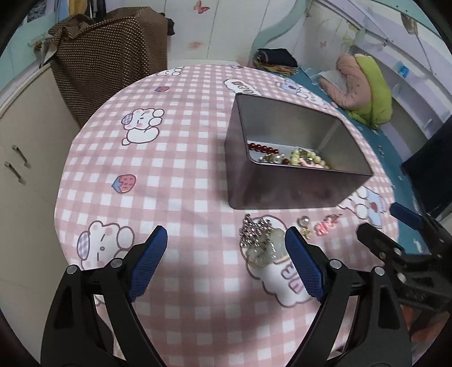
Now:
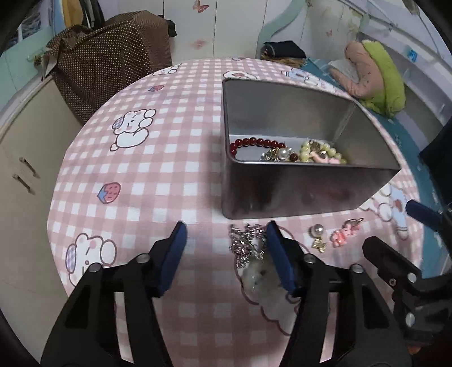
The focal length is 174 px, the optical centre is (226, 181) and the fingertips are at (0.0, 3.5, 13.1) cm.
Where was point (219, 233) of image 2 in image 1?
[227, 221]
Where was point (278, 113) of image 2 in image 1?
[275, 124]
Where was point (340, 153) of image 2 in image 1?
[324, 160]
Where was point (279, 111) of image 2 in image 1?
[276, 123]
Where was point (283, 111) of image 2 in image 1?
[280, 123]
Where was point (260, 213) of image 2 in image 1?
[259, 205]
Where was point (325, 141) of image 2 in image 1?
[312, 149]
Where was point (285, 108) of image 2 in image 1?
[282, 121]
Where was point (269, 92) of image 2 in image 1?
[271, 107]
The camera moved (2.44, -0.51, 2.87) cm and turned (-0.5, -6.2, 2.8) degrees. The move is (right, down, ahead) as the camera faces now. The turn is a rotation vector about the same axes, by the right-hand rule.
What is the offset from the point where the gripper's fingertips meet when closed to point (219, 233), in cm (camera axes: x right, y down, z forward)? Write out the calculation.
Match in image 1: (227, 221)
Lens distortion: small
Corrected for the turn = (227, 221) rotated by (0.5, 6.2, -2.8) degrees = (248, 219)
Disparity in x = 248 - 219 = 29 px
Pixels from centre = 248 - 226 = 22 px
Depth = (focal length × move right - pixels from centre × move ahead) / disparity = (174 × 2.44 - 22 × 2.87) / 29 = (424.56 - 63.14) / 29 = 361.42 / 29 = 12.5 cm
Right of the camera ≈ -0.5 cm
Down from the camera ≈ 3.9 cm
Offset = (right, down, depth) - fingertips = (-0.5, 3.9, 12.5) - (0.0, 3.5, 13.1) = (-0.5, 0.4, -0.6) cm
Between the fingers? yes
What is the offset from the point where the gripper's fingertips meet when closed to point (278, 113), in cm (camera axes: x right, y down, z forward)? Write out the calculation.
Match in image 1: (275, 124)
Lens distortion: small
Corrected for the turn = (275, 124) rotated by (0.5, 6.2, -2.8) degrees = (293, 117)
Disparity in x = 293 - 278 = 15 px
Pixels from centre = 293 - 226 = 67 px
Depth = (focal length × move right - pixels from centre × move ahead) / disparity = (174 × 2.44 - 67 × 2.87) / 15 = (424.56 - 192.29) / 15 = 232.27 / 15 = 15.5 cm
Right of the camera ≈ 5.1 cm
Down from the camera ≈ -6.7 cm
Offset = (right, down, depth) - fingertips = (5.1, -6.7, 15.5) - (0.0, 3.5, 13.1) = (5.1, -10.2, 2.4) cm
Between the fingers? no
